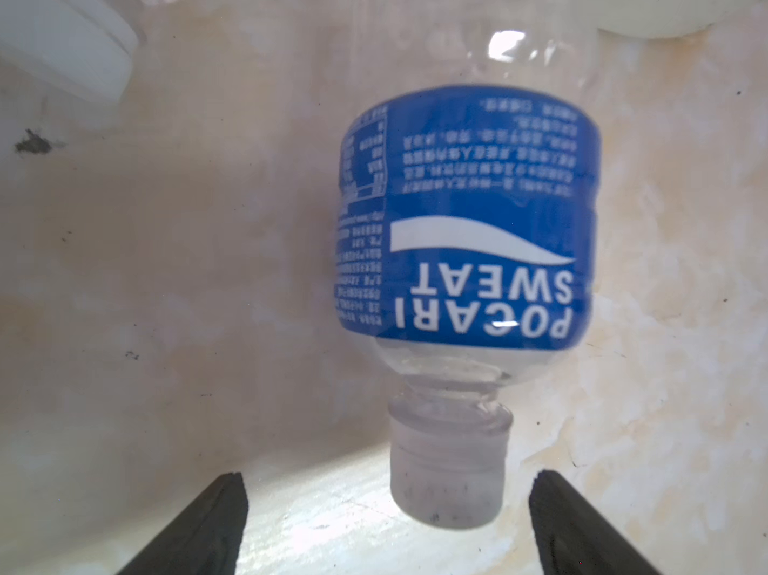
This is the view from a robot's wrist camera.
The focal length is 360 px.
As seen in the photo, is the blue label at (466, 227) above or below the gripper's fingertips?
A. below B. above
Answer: B.
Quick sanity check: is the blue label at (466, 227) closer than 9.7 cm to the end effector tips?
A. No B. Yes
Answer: B.
